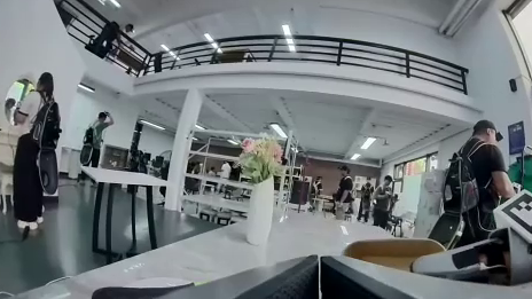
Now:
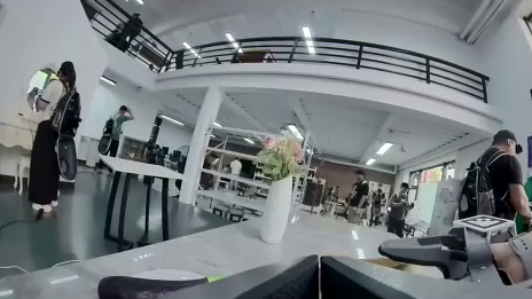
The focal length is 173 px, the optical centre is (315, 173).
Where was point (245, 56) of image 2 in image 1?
[225, 56]
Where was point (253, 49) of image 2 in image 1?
[233, 49]
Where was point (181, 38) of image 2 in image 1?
[159, 40]
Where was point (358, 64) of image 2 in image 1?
[338, 61]
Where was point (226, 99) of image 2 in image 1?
[207, 100]
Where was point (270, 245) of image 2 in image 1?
[256, 247]
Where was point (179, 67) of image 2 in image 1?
[157, 70]
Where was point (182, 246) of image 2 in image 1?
[170, 254]
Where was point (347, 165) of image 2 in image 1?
[332, 161]
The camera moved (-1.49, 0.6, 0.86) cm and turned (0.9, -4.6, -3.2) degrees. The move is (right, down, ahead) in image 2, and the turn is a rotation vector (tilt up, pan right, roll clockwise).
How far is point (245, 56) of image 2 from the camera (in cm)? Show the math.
Same point in image 1: (225, 56)
Lens distortion: too large to triangulate
Depth by eye ≈ 306.4 cm
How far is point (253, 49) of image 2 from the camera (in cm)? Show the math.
Same point in image 1: (233, 49)
Lens distortion: too large to triangulate
Depth by eye ≈ 316.8 cm
